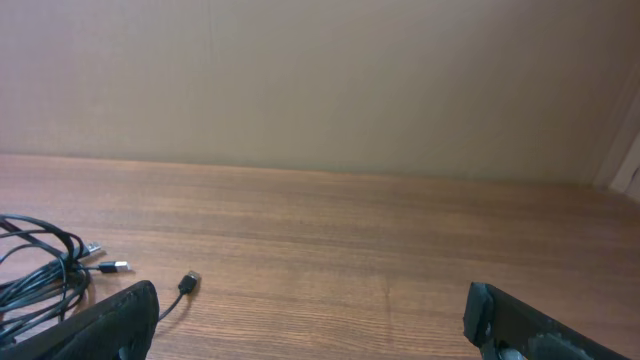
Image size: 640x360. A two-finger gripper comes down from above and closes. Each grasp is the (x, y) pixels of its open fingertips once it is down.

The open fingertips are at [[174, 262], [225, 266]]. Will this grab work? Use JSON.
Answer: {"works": false, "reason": "misses"}

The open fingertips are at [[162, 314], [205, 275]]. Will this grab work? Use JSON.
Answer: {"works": false, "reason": "slips"}

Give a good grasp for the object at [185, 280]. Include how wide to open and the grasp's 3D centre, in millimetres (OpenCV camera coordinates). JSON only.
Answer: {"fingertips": [[156, 292], [214, 294]], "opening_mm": 61, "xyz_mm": [-138, 120, 338]}

